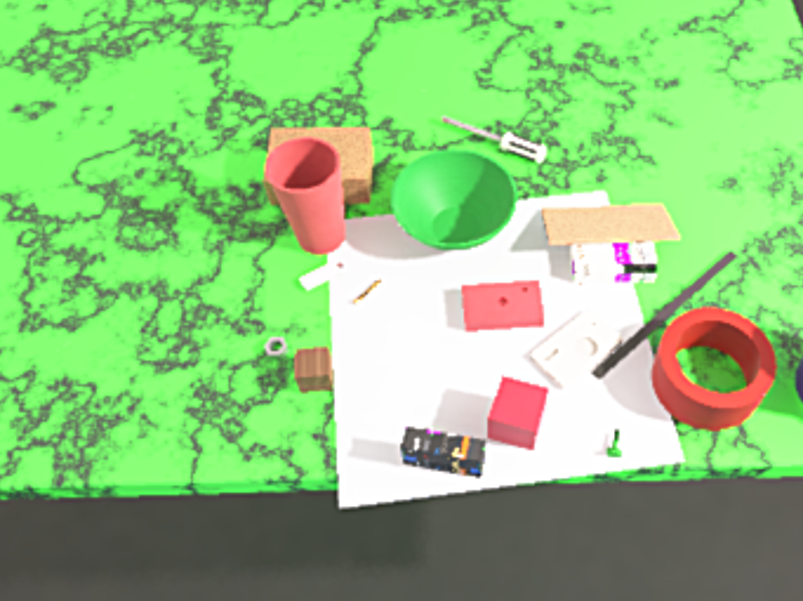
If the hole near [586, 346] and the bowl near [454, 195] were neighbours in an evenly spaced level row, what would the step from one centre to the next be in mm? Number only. 201
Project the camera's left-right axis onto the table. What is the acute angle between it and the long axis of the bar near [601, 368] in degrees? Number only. 40
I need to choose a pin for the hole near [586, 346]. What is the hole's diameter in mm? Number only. 23
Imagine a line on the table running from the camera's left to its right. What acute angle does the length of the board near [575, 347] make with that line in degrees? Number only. 38
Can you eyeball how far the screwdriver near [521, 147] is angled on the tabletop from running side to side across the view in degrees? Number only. 30
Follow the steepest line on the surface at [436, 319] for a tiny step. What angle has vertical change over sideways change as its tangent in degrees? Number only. 0
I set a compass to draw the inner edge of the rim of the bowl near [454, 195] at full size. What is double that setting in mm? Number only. 124
